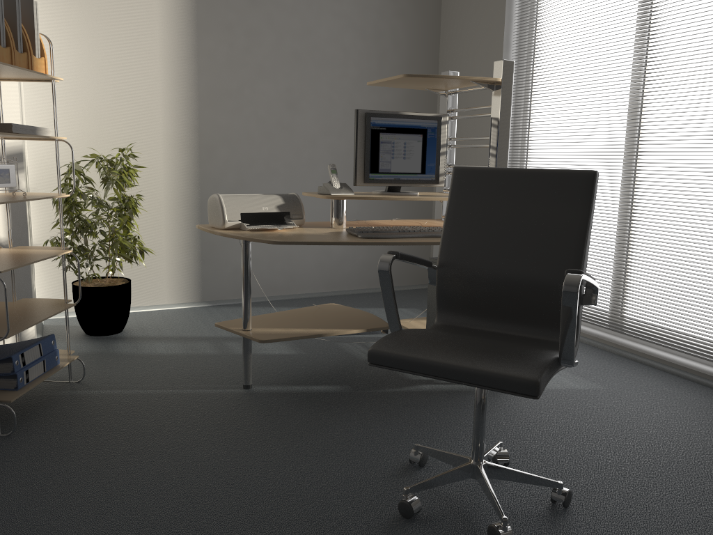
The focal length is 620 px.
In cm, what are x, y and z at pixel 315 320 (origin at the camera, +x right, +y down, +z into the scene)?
(-20, 26, 303)

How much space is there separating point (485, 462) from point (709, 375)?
1737 millimetres

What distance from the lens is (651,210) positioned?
3.38 metres

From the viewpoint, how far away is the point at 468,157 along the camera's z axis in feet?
15.5

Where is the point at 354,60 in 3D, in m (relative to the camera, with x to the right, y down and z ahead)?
(-0.01, -1.57, 4.68)

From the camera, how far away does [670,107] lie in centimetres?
338

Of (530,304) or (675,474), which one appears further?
(675,474)

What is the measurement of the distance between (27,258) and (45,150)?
1610mm

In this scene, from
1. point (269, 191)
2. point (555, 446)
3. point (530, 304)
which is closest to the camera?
point (530, 304)

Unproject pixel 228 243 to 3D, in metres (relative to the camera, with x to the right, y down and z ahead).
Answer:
(-0.93, -0.17, 4.48)

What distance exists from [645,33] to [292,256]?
274 centimetres

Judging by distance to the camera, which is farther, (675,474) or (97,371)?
(97,371)

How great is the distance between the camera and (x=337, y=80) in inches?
183

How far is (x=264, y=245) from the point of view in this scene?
4606mm

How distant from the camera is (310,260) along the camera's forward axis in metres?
4.79

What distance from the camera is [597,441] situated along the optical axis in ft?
7.92

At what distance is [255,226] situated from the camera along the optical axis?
9.41ft

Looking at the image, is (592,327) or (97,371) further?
(592,327)

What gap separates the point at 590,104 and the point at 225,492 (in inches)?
120

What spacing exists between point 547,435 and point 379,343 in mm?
1063

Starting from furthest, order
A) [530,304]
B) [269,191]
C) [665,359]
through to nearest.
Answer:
1. [269,191]
2. [665,359]
3. [530,304]

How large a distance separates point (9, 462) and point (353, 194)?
184 centimetres

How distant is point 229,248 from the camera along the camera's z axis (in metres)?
4.49
